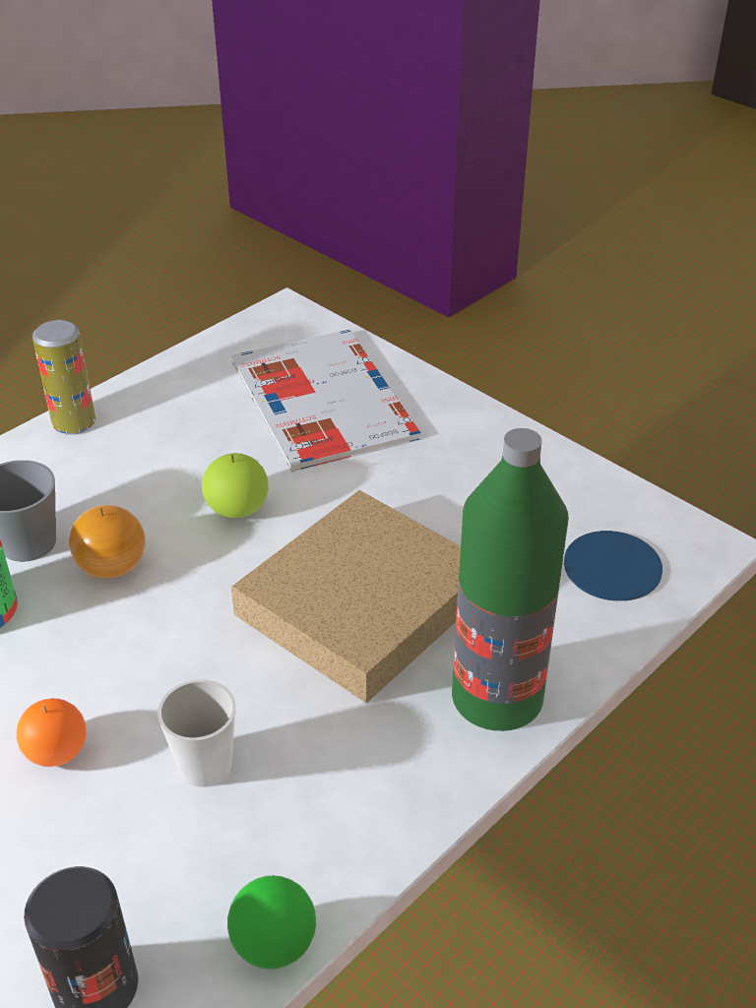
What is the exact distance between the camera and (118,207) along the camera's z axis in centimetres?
328.1

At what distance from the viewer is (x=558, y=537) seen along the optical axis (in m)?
0.996

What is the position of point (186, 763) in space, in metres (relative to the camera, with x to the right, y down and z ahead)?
(-0.167, 0.226, 1.064)

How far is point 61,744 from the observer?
1077 millimetres

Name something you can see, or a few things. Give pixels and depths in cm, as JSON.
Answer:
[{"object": "cup", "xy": [32, 522], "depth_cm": 126.9}, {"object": "bottle", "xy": [508, 589], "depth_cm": 101.5}]

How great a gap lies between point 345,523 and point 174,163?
8.061ft

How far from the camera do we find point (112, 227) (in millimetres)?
3196

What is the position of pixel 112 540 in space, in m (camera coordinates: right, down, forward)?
(-0.270, 0.038, 1.244)

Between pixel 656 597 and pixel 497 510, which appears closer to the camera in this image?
pixel 497 510

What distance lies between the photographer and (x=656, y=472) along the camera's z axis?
244.6 centimetres

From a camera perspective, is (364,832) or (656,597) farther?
(656,597)

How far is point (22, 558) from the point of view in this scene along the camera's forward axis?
130.5 cm

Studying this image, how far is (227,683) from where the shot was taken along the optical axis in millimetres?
1182

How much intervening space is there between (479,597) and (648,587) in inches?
12.16

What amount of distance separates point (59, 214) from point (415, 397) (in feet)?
6.697

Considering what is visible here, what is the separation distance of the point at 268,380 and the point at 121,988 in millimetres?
816

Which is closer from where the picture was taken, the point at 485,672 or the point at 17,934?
the point at 17,934

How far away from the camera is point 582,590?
127.6cm
